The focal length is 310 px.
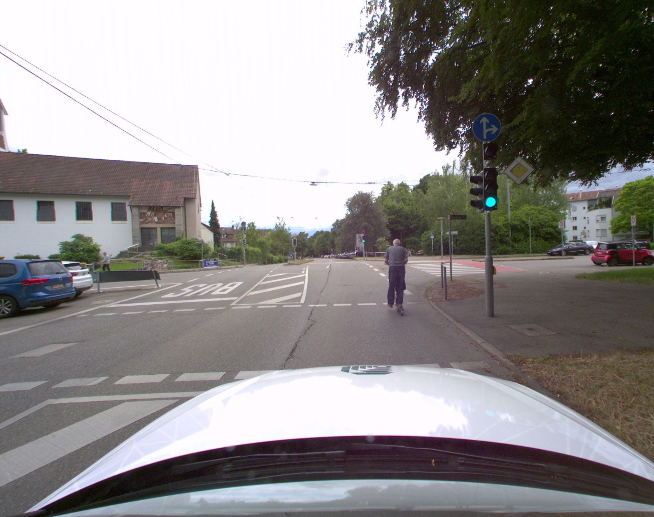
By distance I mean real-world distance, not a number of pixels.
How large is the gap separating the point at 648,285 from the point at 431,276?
8.51 m

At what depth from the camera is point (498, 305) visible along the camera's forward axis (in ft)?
23.5

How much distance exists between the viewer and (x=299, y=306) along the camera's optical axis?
28.7 ft

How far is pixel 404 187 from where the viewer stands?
72.4 m

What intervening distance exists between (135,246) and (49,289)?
3166cm

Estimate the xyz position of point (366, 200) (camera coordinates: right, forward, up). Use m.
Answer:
(6.17, 45.55, 8.52)

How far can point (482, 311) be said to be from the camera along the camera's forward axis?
263 inches

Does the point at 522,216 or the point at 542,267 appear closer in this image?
the point at 542,267

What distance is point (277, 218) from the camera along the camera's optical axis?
192 feet

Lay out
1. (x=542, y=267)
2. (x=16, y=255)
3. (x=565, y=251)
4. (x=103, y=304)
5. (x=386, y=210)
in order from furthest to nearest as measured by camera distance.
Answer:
(x=386, y=210) > (x=16, y=255) > (x=565, y=251) > (x=542, y=267) > (x=103, y=304)

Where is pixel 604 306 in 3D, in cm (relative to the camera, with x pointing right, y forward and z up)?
(614, 616, -105)

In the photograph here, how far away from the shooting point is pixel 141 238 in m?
39.9

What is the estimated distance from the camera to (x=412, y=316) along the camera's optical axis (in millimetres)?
6889

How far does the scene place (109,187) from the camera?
4029cm

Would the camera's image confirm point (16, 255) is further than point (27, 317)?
Yes

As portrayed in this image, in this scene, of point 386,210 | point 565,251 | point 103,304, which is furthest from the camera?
point 386,210

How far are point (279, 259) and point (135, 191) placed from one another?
21998 mm

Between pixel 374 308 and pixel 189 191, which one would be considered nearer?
pixel 374 308

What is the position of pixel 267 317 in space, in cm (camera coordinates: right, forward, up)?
(-129, 727, -131)

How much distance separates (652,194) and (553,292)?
53.4 meters

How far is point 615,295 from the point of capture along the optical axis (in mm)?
7123

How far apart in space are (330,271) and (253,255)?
112ft

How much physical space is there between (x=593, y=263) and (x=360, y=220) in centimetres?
3018
